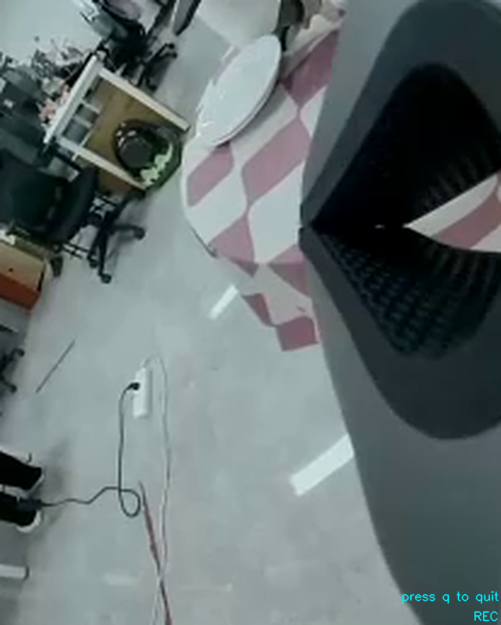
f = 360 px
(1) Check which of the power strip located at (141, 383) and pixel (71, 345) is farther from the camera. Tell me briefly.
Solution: Farther: pixel (71, 345)
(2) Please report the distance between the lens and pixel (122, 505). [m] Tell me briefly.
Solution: 1.32 metres from the camera.
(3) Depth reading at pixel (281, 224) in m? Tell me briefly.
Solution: Maybe 0.31 metres.
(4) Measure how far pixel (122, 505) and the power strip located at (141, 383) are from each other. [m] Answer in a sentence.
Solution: It's about 0.48 metres.
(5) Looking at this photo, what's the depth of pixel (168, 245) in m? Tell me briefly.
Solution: Around 1.77 metres.
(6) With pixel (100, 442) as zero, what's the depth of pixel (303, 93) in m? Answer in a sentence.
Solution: Depth difference is -1.24 metres.
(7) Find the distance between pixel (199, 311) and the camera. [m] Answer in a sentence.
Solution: That's 1.42 metres.
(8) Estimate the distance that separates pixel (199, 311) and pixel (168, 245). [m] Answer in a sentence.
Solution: The distance is about 0.51 metres.
